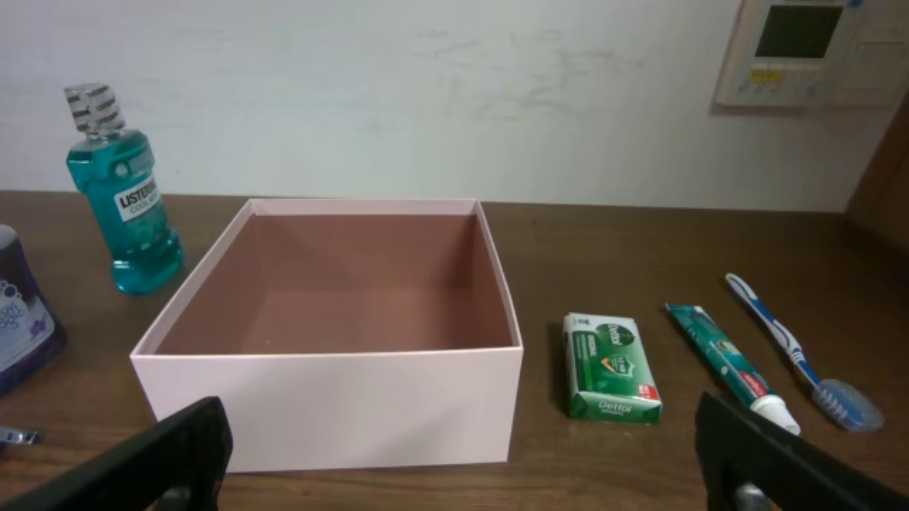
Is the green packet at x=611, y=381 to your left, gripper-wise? no
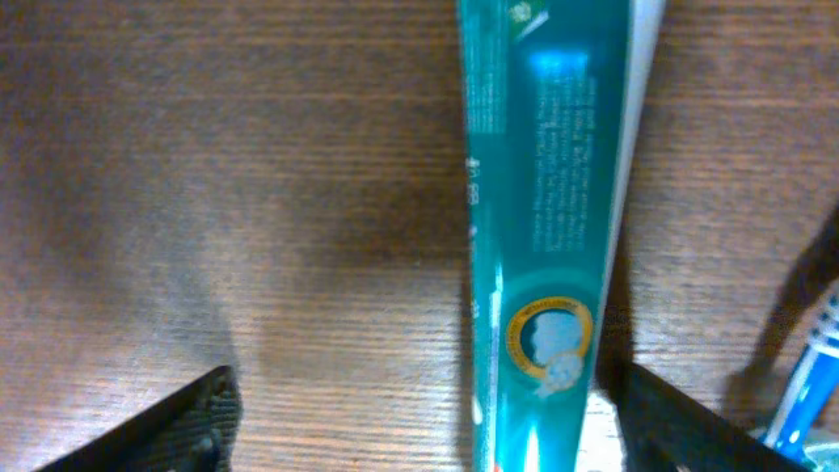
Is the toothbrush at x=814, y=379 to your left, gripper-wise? no
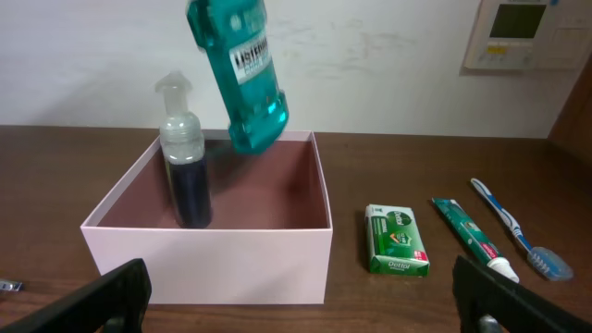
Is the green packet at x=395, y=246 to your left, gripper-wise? no
